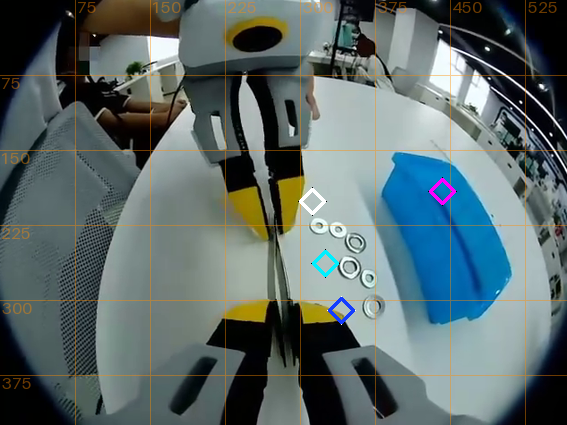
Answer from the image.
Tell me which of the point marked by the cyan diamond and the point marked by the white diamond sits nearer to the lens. the point marked by the cyan diamond
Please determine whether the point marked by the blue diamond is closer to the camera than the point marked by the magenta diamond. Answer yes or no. yes
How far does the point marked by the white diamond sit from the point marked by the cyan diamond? approximately 6.4 centimetres
